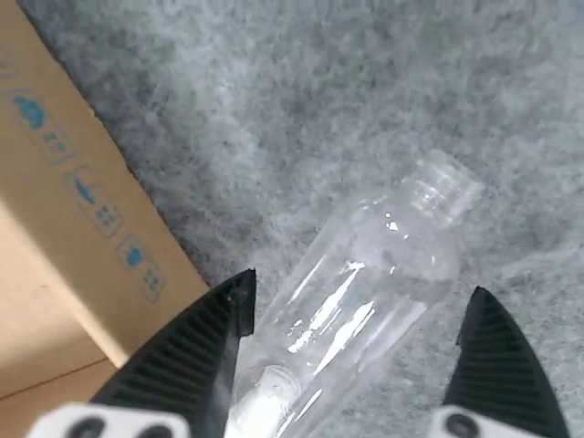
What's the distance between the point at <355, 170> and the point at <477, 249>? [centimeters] 5.3cm.
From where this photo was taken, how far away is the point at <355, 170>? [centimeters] 13.4cm.
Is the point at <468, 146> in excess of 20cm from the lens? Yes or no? No.
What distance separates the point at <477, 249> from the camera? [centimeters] 14.6cm.
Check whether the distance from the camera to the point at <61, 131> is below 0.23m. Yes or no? Yes.
